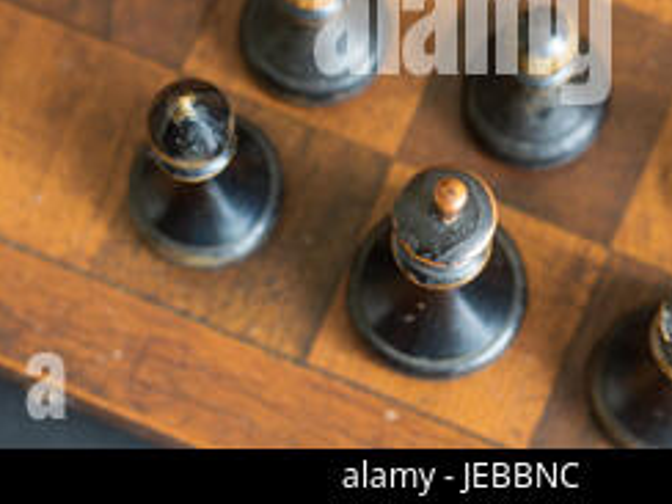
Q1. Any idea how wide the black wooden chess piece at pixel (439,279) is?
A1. 34 mm

